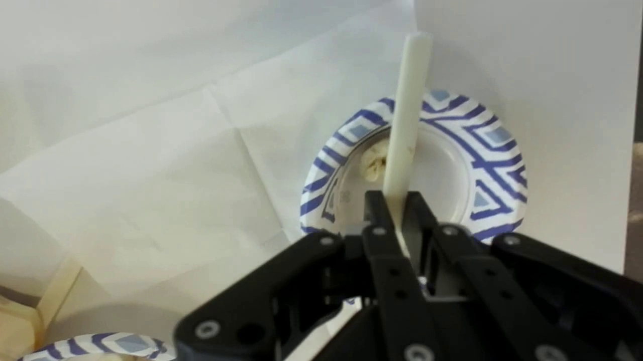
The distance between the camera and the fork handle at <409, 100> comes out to 149 mm.
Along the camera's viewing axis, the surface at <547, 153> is 282 mm out.
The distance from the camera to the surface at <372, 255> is 109 mm.
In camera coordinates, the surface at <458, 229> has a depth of 129 mm.
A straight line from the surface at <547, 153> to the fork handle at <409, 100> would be 192 mm long.
